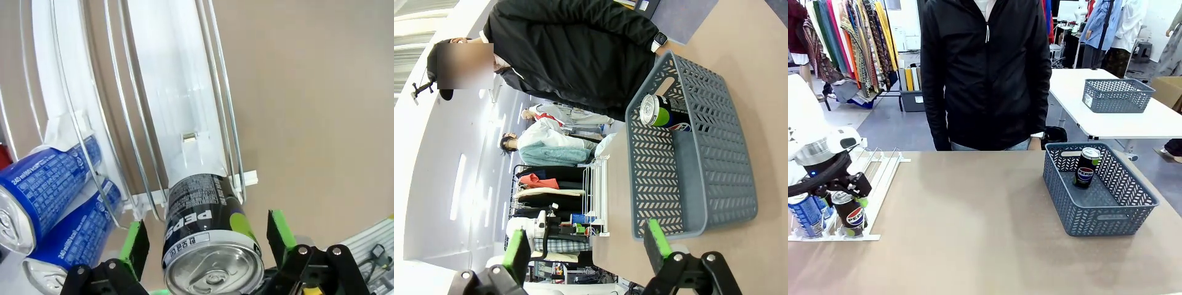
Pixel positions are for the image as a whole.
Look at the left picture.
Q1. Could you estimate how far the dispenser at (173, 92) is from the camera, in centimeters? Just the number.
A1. 20.8

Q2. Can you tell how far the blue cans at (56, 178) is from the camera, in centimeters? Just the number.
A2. 13.5

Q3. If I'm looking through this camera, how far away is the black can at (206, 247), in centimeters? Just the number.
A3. 10.0

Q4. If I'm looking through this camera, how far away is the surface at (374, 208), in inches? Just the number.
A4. 11.6

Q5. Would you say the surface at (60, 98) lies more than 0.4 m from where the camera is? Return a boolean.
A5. False

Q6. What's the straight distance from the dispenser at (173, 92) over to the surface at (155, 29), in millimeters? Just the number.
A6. 67

